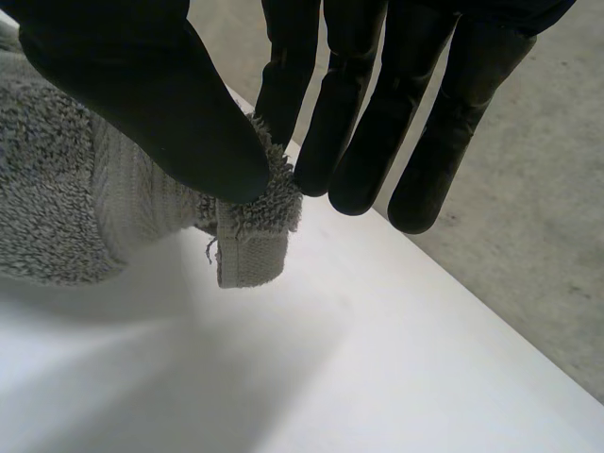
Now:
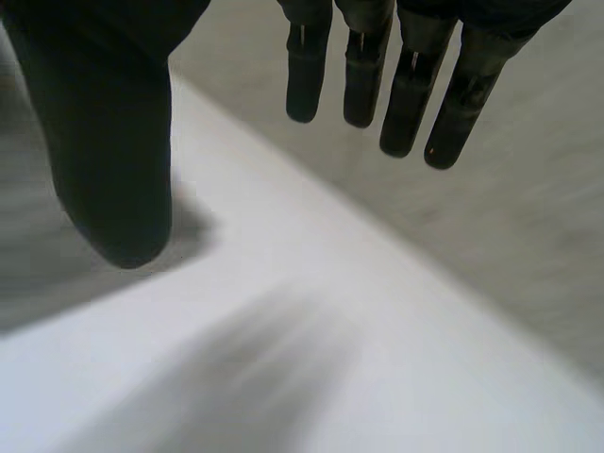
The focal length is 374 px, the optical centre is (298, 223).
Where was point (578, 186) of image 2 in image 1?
[603, 204]
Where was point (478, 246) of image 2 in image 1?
[494, 257]
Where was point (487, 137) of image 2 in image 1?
[513, 147]
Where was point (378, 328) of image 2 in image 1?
[401, 331]
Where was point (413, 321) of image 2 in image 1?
[433, 326]
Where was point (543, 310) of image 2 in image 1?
[554, 327]
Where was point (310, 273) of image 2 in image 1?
[334, 268]
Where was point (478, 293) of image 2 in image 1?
[490, 304]
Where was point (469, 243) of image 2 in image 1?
[485, 253]
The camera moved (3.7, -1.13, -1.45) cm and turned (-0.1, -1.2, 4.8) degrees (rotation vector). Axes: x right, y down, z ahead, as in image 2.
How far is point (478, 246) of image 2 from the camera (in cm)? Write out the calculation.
In image 1: (494, 257)
Lens distortion: small
Without the rotation = (494, 257) rotated by (0.1, 1.2, -4.8) degrees = (506, 240)
Disparity in x = 506 - 478 = 28 px
Pixels from centre = 506 - 298 = 208 px
Depth = (focal length · move right - pixels from centre · move ahead) / disparity = (374 · 3.7 - 208 · (-1.45)) / 28 = (1383.8 - (-301.6)) / 28 = 1685.4 / 28 = 60.2 cm
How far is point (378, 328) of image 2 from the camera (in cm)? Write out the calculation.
In image 1: (401, 331)
Lens distortion: small
Without the rotation = (401, 331) rotated by (0.1, 1.2, -4.8) degrees = (418, 322)
Disparity in x = 418 - 378 = 40 px
Pixels from centre = 418 - 298 = 120 px
Depth = (focal length · move right - pixels from centre · move ahead) / disparity = (374 · 3.7 - 120 · (-1.45)) / 40 = (1383.8 - (-174)) / 40 = 1557.8 / 40 = 38.9 cm
